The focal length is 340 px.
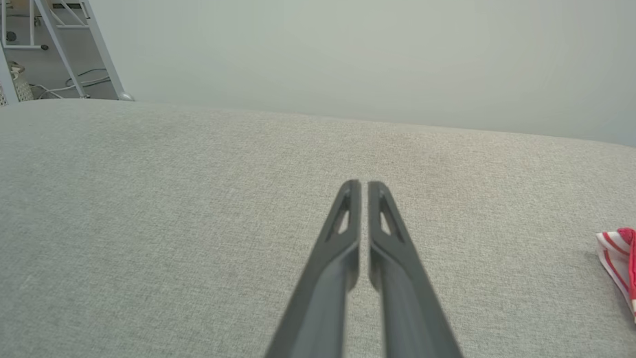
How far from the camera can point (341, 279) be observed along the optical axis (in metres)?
0.075

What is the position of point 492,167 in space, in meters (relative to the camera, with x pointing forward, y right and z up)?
(0.371, 0.201, 0.013)

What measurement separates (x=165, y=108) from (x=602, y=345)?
58.9 cm

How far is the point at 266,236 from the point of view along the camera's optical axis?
304 mm

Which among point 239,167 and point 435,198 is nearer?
point 435,198

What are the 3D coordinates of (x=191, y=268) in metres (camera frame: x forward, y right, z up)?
(0.284, -0.100, -0.071)

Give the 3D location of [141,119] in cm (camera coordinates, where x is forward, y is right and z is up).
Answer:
(50.1, -25.1, 8.6)

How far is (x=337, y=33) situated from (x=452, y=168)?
37.1 centimetres

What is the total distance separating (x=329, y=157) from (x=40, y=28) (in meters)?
2.945

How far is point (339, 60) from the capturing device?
642 millimetres

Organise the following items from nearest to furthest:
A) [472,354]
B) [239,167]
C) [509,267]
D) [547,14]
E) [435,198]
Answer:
[472,354], [509,267], [435,198], [239,167], [547,14]

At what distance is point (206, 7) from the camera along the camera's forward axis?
2.163ft

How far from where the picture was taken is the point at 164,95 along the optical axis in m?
0.846

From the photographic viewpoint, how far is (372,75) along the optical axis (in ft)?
2.105

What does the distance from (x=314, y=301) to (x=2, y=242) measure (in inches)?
14.95

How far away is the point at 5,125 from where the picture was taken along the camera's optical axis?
0.514 m

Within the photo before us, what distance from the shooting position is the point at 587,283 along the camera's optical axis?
0.818 ft

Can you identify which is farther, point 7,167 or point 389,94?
point 389,94

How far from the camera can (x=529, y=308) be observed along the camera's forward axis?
238 millimetres

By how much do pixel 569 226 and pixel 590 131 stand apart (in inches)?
16.84

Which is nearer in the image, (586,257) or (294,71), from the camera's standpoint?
(586,257)

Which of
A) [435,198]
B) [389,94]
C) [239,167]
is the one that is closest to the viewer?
[435,198]

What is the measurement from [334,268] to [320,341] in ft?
0.056
